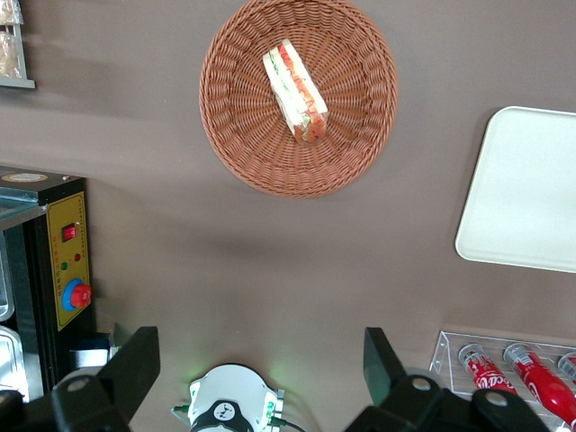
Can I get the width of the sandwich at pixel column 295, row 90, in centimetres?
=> roughly 5.5 centimetres
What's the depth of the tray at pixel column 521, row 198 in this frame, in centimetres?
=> roughly 59.2 centimetres
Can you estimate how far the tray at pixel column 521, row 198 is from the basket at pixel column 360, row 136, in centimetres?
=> roughly 30.1 centimetres
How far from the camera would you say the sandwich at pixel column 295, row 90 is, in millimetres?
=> roughly 460 millimetres
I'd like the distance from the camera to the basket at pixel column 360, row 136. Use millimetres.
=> roughly 558 millimetres
